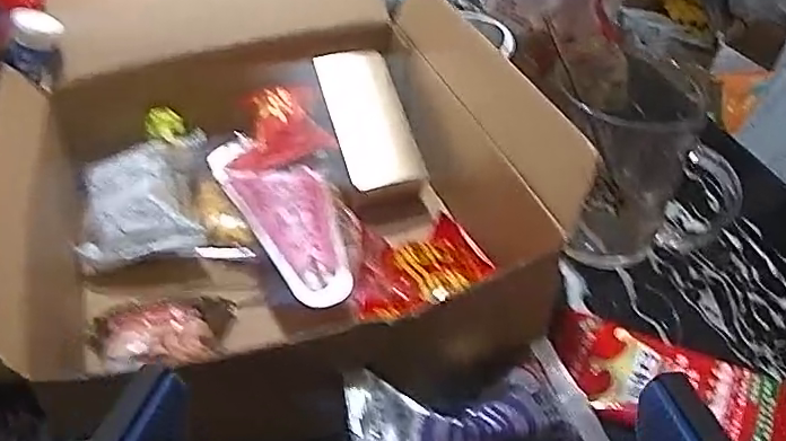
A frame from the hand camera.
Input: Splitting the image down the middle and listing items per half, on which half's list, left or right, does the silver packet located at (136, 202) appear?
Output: Left
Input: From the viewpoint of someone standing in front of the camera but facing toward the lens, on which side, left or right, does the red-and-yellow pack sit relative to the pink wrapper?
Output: Left
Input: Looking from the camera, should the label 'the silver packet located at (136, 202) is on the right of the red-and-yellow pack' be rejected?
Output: Yes
